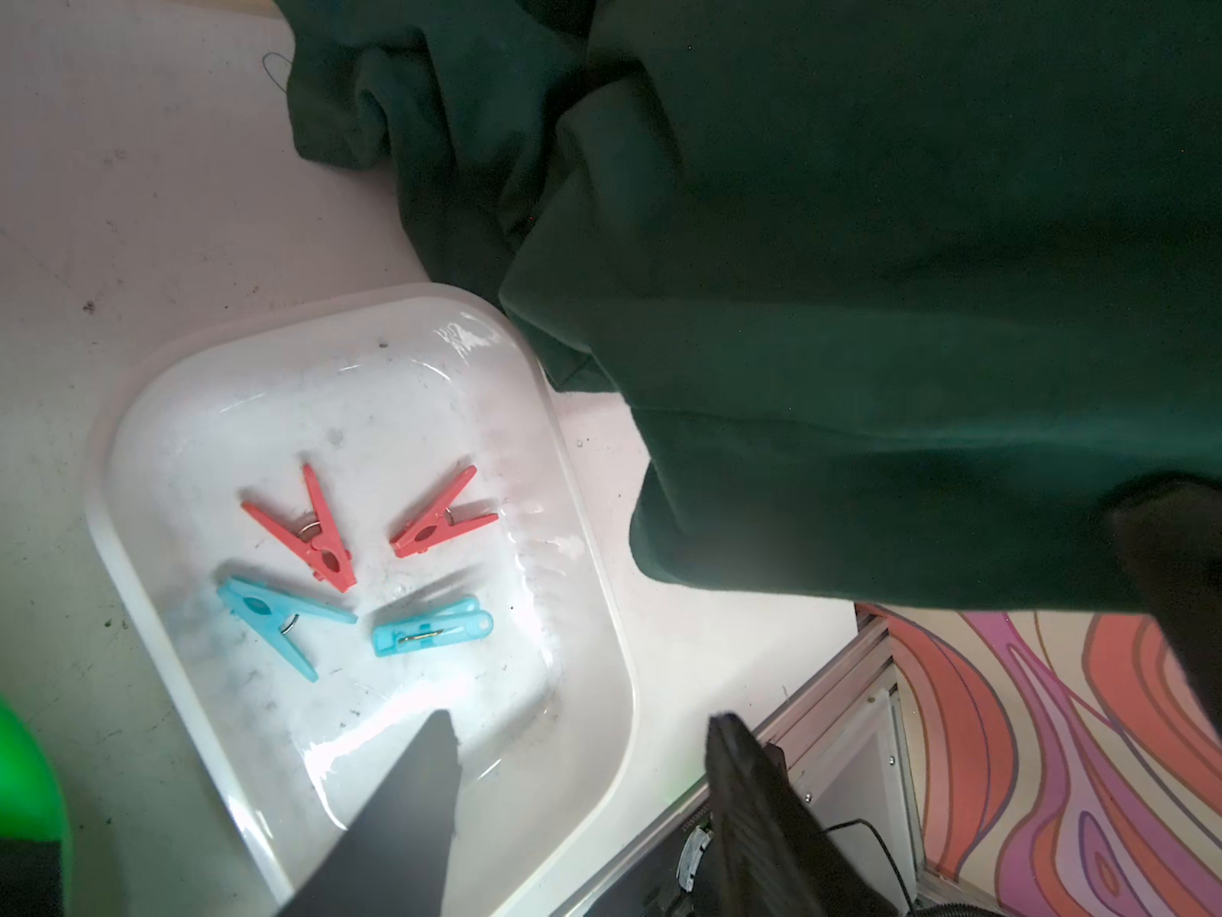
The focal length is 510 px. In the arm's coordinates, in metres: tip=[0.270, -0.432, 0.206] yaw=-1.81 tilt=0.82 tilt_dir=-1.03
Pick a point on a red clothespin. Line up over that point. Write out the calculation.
Red clothespin: at (323, 552)
Going straight down, the gripper lands at: (344, 589)
Gap right in the picture ≈ -0.009 m
Gap up in the picture ≈ 0.017 m
Picture right, in the arm's axes = (cos(yaw), sin(yaw)) = (cos(-1.81), sin(-1.81)) = (-0.237, -0.972)
Picture up, in the arm's axes = (-sin(yaw), cos(yaw)) = (0.972, -0.237)
Move = gap right × picture right + gap up × picture up = -0.009 × (-0.237, -0.972) + 0.017 × (0.972, -0.237) = (0.019, 0.005) m
Goal = tip + move = (0.270, -0.432) + (0.019, 0.005) = (0.289, -0.427) m
Length of the move = √(0.019² + 0.005²) = 0.01965 m
Lined up before the move (within 0.02 m)? 0.01965 < 0.02, so yes
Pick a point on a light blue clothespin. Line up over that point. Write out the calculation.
Light blue clothespin: at (460, 622)
Going straight down, the gripper lands at: (344, 589)
Gap right in the picture ≈ 0.051 m
Gap up in the picture ≈ -0.018 m
Picture right, in the arm's axes = (cos(yaw), sin(yaw)) = (cos(-1.81), sin(-1.81)) = (-0.237, -0.972)
Picture up, in the arm's axes = (-sin(yaw), cos(yaw)) = (0.972, -0.237)
Move = gap right × picture right + gap up × picture up = 0.051 × (-0.237, -0.972) + (-0.018) × (0.972, -0.237) = (-0.030, -0.045) m
Goal = tip + move = (0.270, -0.432) + (-0.030, -0.045) = (0.240, -0.477) m
Length of the move = √((-0.030)² + (-0.045)²) = 0.054 m
Lined up before the move (within 0.02 m)? 0.054 ≥ 0.02, so no
